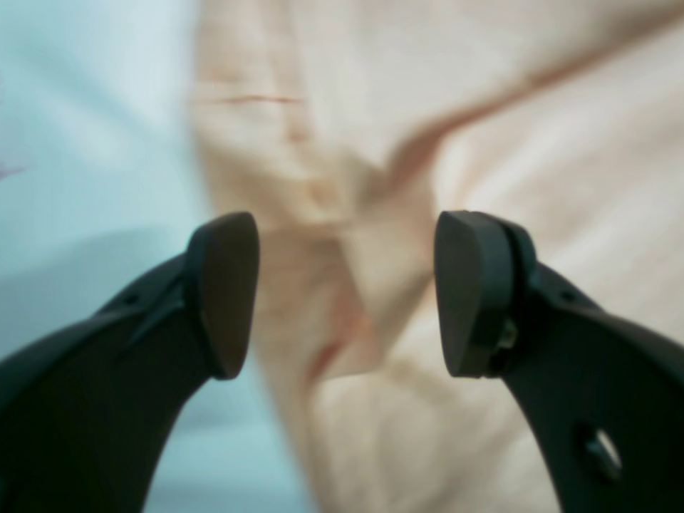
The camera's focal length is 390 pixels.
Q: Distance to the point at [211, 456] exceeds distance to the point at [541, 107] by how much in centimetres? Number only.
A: 6.3
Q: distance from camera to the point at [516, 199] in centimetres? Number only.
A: 14.7
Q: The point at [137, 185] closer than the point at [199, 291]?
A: no
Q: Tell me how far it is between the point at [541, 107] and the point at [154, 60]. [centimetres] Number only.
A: 15.1
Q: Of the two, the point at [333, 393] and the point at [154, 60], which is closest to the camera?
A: point at [154, 60]
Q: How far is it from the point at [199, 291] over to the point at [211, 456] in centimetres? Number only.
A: 15.5
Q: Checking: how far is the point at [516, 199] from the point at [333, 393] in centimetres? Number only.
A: 11.8
